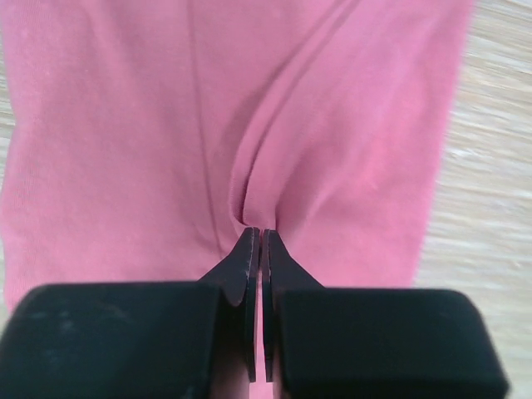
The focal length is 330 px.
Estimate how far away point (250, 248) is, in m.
0.115
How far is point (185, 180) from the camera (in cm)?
16.8
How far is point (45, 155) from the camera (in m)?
0.156
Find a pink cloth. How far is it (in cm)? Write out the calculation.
Location: (179, 124)
Edge pixels: (9, 154), (439, 154)
Span in pixels = 439 - 9 = 430 px
Actual span ≈ 22.0 cm
Depth = focal length × actual span / span in pixels = 330 × 22.0 / 430 = 16.9 cm
